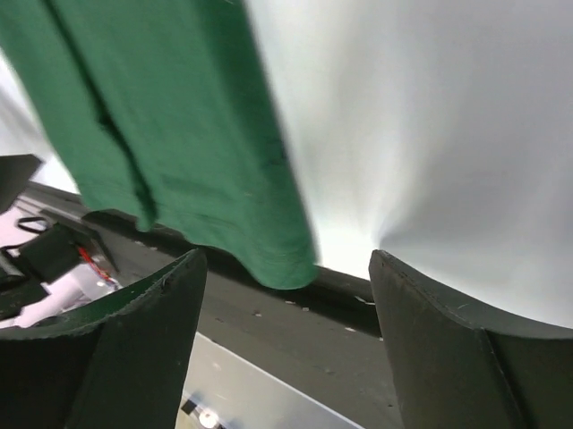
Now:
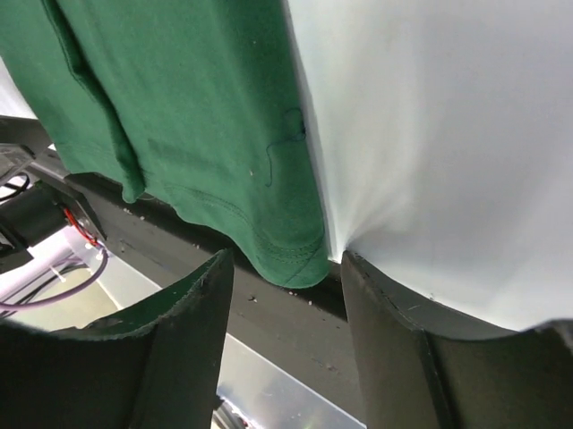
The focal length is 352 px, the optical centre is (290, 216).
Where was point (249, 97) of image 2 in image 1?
[240, 133]
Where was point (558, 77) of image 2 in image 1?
[446, 104]
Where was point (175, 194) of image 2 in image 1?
[184, 220]
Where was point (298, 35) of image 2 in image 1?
[274, 85]
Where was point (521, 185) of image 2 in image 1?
[443, 182]
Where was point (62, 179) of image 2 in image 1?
[78, 219]
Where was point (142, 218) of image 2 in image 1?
[154, 249]
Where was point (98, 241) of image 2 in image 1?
[111, 277]
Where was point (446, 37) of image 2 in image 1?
[373, 82]
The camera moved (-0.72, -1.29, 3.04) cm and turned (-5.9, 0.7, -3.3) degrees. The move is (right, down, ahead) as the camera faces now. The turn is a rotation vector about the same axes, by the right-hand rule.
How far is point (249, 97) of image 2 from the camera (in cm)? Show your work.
Same point in image 1: (240, 133)
Lens distortion: small
Corrected for the turn = (240, 133) rotated by (5.9, -0.7, 3.3) degrees = (240, 90)
Parallax in x = 240 - 249 = -9 px, too small to triangulate
Estimated depth ≈ 11.6 cm
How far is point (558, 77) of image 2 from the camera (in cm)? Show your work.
Same point in image 1: (446, 104)
Lens distortion: small
Corrected for the turn = (446, 104) rotated by (5.9, -0.7, 3.3) degrees = (454, 73)
Parallax in x = 454 - 558 = -104 px
Pixels from centre = 454 - 290 = 164 px
Depth = (focal length × move right - pixels from centre × move ahead) / parallax = (352 × (-0.72) - 164 × 3.04) / (-104) = (-253.44 - 498.56) / (-104) = -752 / (-104) = 7.2 cm
